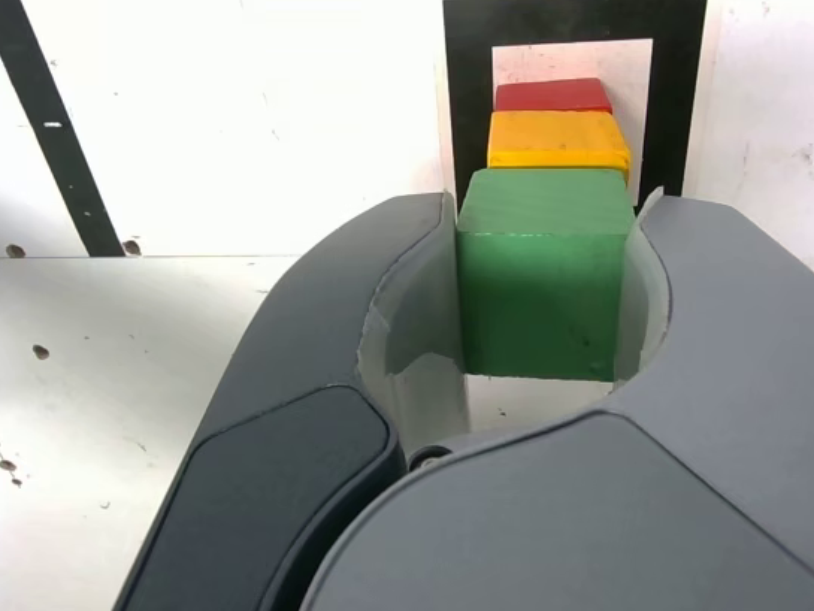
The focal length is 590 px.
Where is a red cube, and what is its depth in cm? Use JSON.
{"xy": [578, 94], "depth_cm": 21.1}
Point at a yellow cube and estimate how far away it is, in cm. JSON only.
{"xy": [527, 139], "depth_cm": 16.8}
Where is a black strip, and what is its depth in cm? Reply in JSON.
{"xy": [50, 106], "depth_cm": 25.5}
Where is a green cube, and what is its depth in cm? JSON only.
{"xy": [541, 233], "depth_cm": 11.6}
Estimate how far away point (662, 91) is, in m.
0.23
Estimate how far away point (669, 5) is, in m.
0.21
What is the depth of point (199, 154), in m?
0.26
